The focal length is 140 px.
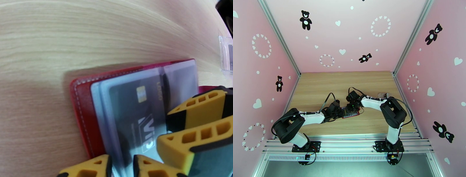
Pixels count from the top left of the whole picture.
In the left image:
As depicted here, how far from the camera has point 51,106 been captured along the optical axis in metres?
0.074

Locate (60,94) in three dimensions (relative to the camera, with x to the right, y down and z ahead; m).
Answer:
(-0.034, 0.003, 0.077)

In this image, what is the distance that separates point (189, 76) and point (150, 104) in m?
0.072

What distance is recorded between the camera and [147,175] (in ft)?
0.199

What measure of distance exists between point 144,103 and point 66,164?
7.3 centimetres

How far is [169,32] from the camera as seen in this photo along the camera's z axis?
13.3 cm

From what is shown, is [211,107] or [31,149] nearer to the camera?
[31,149]

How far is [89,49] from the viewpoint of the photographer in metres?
0.086

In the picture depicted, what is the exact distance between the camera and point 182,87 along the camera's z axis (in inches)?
5.14

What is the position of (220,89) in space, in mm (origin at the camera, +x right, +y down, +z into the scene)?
(98, 0, 99)

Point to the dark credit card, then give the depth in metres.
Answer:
(135, 117), 0.095 metres

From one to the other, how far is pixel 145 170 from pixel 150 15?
0.131 meters

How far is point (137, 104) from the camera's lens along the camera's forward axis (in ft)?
0.316

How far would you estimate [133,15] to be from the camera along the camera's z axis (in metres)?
0.105

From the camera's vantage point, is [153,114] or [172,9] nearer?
[153,114]

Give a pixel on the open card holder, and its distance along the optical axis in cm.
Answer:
[82, 107], 8.0 cm

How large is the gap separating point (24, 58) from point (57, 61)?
0.071 ft

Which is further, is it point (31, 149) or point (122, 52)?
point (122, 52)

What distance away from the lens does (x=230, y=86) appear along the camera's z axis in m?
0.373
